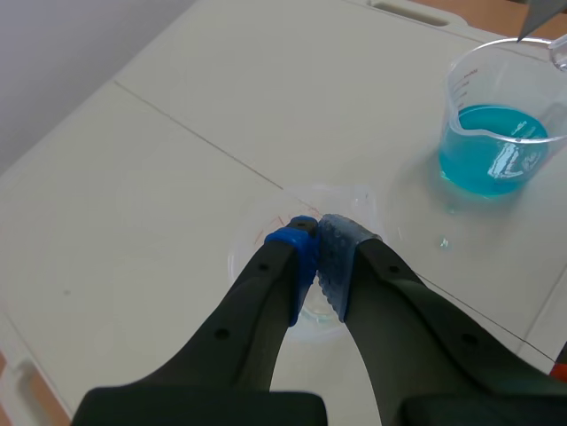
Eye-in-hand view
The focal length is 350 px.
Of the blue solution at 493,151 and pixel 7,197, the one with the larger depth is pixel 7,197.
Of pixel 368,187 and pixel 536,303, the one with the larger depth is pixel 368,187.
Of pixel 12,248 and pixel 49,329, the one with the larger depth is pixel 12,248.
